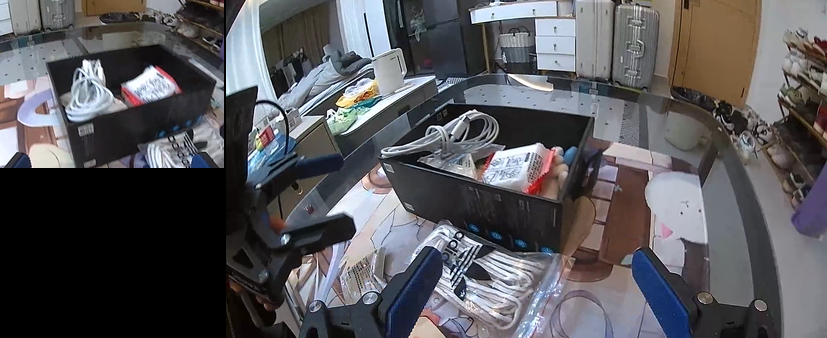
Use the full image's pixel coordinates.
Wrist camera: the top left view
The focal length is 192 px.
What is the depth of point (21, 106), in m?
0.273
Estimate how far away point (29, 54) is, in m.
0.441
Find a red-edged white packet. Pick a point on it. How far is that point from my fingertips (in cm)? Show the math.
Where the fingertips would meet: pixel (111, 147), depth: about 13.1 cm
Red-edged white packet: pixel (150, 86), depth: about 23.1 cm
Forward = object depth - fingertip depth = 23.1 - 13.1 = 10.0 cm
Right of the fingertips: about 4.8 cm
Down from the fingertips: about -4.9 cm
Total distance = sqrt(forward^2 + right^2 + down^2) = sqrt(10.0^2 + 4.8^2 + (-4.9)^2) = 12.1 cm
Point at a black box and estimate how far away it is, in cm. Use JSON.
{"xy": [128, 128], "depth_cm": 17.8}
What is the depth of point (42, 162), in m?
0.198
